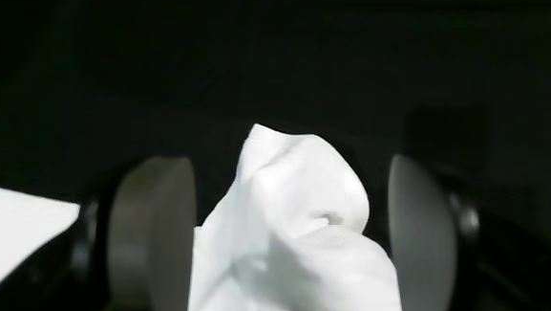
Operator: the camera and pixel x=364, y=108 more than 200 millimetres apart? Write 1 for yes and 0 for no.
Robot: 1
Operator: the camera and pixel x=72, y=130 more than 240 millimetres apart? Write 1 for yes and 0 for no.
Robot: 1
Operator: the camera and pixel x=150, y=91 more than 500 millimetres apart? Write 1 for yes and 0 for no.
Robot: 0
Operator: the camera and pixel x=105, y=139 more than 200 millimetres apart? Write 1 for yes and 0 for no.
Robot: 1
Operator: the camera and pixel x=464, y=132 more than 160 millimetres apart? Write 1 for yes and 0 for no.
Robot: 1
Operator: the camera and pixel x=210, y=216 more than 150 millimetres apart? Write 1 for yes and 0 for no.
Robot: 1
